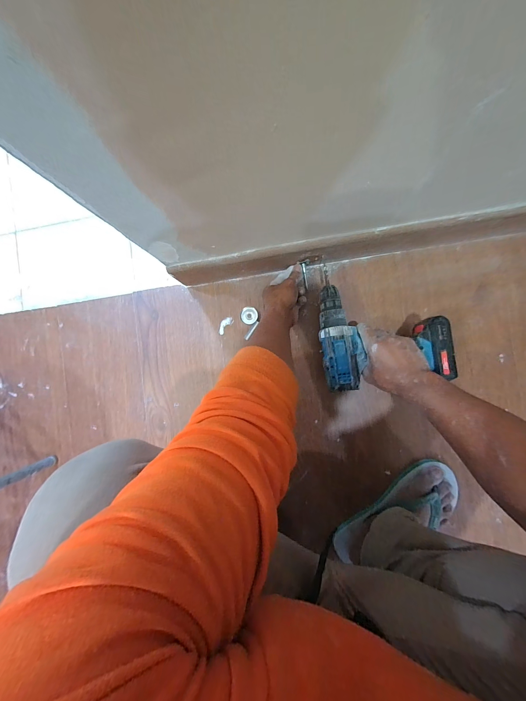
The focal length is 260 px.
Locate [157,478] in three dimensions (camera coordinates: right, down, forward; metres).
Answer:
(-0.071, 0.086, 0.176)

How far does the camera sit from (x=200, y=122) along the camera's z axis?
0.826ft

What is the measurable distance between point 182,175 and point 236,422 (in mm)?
269

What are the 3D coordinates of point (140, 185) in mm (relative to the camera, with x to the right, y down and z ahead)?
(-130, -174, 277)

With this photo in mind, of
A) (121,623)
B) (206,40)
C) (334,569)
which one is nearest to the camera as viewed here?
(121,623)

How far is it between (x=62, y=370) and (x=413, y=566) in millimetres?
787

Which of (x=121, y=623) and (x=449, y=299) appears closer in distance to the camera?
(x=121, y=623)

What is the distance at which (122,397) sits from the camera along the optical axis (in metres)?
0.612

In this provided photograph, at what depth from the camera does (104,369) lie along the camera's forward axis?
0.619m

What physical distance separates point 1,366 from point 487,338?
1107 millimetres

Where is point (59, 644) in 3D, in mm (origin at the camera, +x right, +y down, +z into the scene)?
(-74, 108, 96)

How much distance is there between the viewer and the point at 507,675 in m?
0.215

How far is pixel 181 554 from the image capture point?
0.138 m

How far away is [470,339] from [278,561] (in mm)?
535

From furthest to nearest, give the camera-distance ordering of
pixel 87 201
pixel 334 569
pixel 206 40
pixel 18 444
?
pixel 18 444, pixel 334 569, pixel 87 201, pixel 206 40

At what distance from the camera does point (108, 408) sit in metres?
0.612

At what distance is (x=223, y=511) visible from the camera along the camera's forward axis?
0.168 meters

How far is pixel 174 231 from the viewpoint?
37.8cm

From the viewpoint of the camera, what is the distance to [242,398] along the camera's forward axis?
268mm

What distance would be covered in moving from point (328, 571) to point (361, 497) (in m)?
0.210

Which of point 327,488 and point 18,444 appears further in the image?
point 18,444

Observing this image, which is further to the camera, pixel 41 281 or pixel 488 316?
pixel 41 281

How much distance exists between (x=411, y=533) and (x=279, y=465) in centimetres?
35.4
